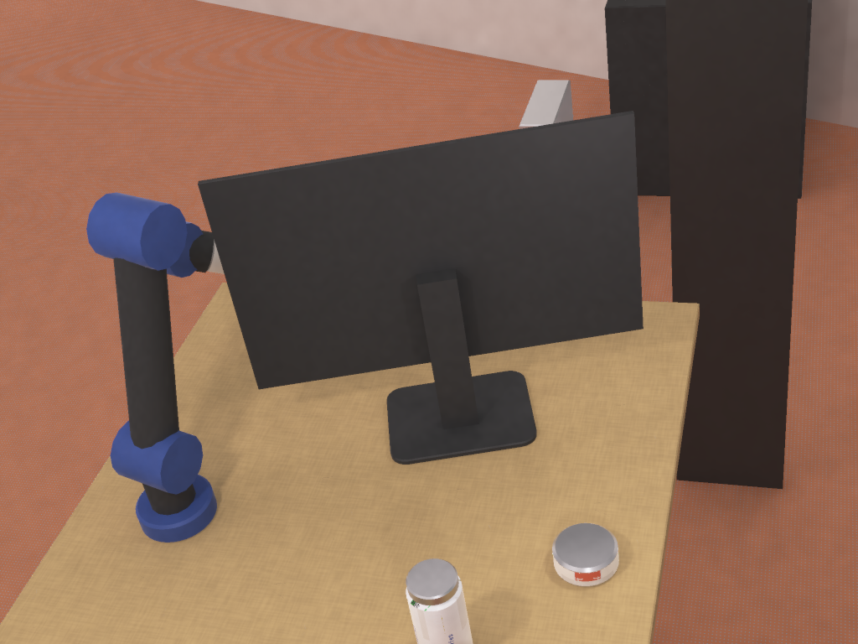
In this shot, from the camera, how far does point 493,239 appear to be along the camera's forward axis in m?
1.651

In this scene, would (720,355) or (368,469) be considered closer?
(368,469)

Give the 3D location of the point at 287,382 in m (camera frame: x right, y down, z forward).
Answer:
(-0.208, 0.089, 1.774)

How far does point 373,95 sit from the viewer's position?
16.005ft

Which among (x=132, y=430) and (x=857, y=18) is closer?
(x=132, y=430)

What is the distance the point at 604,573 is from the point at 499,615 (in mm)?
145

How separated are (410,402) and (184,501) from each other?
379 mm

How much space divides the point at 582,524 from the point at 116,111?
156.99 inches

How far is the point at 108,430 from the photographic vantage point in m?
3.427

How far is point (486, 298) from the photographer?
67.30 inches

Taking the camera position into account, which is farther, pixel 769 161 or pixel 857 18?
pixel 857 18

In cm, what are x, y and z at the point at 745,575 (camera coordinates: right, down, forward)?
(71.0, 56.9, 270.7)

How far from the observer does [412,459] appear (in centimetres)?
177.6

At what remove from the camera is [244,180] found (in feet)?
5.145

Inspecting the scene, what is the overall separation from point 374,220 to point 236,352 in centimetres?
54.2

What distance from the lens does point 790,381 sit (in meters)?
3.192

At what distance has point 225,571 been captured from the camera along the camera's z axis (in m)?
1.664

